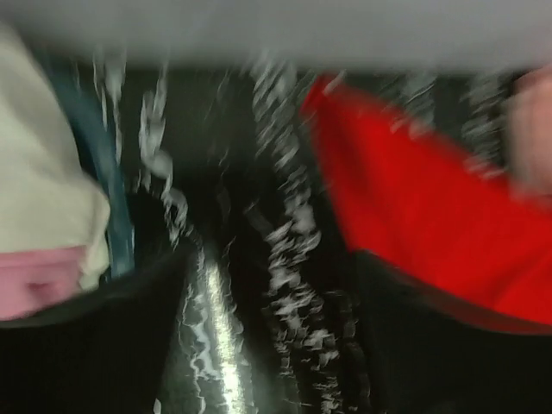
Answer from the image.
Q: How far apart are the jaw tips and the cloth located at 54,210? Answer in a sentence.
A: The gap is 11.8 centimetres.
